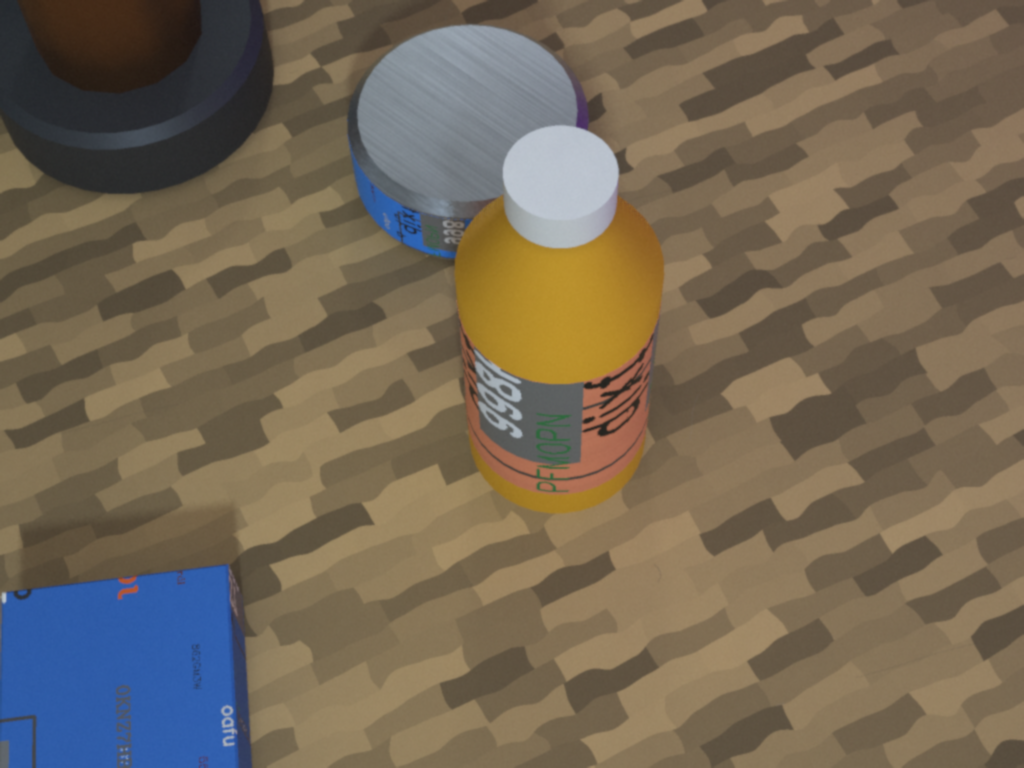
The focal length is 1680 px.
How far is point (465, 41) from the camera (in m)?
0.603
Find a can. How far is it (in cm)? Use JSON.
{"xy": [451, 126], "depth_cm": 58.6}
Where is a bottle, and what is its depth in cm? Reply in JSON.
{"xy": [558, 325], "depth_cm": 45.6}
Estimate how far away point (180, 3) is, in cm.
58.3
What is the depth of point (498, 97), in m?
0.591
